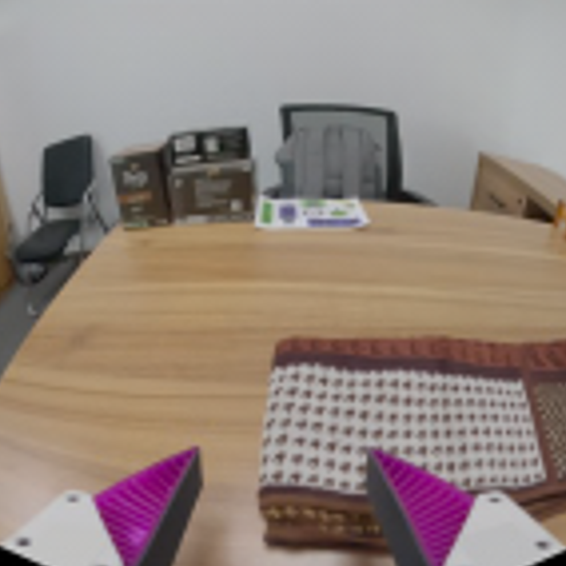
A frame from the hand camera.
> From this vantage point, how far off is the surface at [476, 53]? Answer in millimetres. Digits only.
1277
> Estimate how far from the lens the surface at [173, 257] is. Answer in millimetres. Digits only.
508
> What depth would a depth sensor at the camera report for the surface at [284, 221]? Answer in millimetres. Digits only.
595
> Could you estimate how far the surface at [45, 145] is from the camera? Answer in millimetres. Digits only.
1559
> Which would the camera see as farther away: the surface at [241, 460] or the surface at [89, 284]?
surface at [89, 284]
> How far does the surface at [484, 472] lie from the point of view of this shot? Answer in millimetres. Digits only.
205
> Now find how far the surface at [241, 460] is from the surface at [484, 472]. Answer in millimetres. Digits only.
194
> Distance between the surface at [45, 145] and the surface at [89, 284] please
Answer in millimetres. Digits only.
1767
